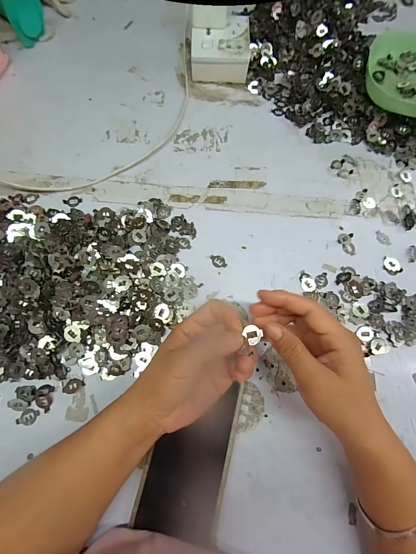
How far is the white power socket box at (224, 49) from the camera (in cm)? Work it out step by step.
Edge pixels: (231, 15), (231, 83)
Real size ≈ 10.6 cm
Apparent size = 83 - 15 = 68 px
Focal length ≈ 270 px
Distance from the camera = focal length × real size / apparent size = 270 × 10.6 / 68 = 42.1 cm
